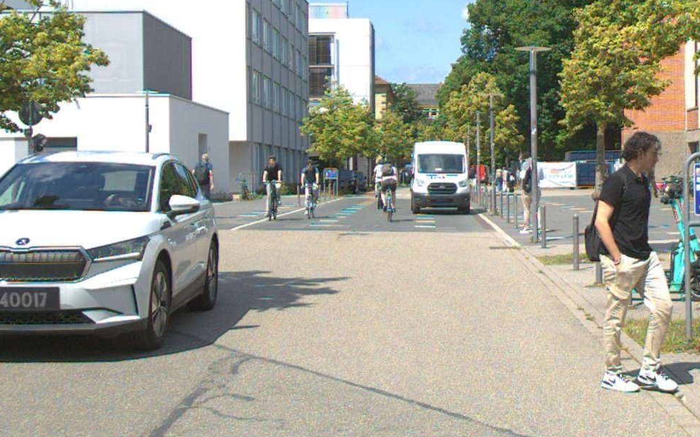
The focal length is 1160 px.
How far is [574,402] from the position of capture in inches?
297

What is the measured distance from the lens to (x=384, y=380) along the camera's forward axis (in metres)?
8.57

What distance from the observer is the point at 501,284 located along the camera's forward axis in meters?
15.4

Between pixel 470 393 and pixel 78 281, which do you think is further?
pixel 78 281

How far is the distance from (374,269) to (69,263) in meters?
8.61

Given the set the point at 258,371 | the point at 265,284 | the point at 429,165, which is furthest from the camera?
the point at 429,165

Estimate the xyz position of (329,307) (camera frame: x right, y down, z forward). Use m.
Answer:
(-0.22, 0.95, 12.99)

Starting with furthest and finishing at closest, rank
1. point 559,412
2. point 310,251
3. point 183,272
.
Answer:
point 310,251, point 183,272, point 559,412

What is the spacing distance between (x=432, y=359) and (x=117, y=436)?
314 cm

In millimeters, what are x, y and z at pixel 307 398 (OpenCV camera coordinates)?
(-277, 1144, 7844)

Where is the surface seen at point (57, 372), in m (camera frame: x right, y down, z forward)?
(-2.15, 1.08, 8.91)

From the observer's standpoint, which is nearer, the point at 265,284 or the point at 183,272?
the point at 183,272

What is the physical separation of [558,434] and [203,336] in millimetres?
4966

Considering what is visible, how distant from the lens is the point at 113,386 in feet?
27.7

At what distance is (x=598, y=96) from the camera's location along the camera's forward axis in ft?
61.7

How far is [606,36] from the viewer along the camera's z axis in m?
17.9

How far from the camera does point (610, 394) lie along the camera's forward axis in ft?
25.7

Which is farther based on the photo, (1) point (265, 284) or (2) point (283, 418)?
(1) point (265, 284)

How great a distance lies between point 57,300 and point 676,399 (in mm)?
4786

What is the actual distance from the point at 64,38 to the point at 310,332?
72.7 feet

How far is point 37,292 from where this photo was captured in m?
9.39

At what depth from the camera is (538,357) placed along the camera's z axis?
948 cm

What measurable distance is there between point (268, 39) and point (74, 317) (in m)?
71.1
